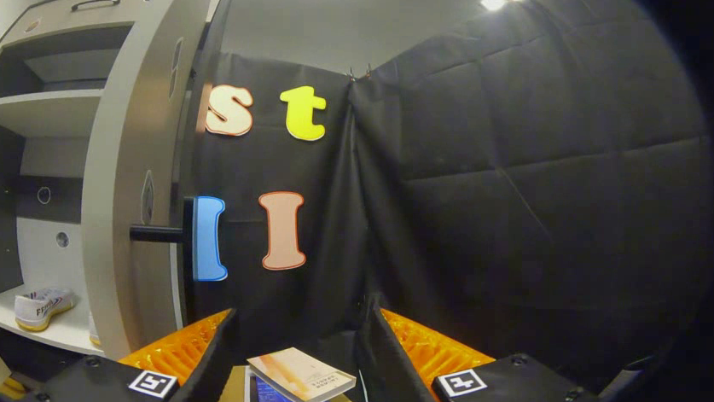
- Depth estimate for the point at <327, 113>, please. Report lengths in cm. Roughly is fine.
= 111
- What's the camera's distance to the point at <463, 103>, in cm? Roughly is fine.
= 71
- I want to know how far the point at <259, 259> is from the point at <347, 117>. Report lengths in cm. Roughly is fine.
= 78
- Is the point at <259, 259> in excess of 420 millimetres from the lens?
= yes
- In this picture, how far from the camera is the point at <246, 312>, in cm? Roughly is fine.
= 83
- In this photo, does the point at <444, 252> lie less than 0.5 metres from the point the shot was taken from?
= no
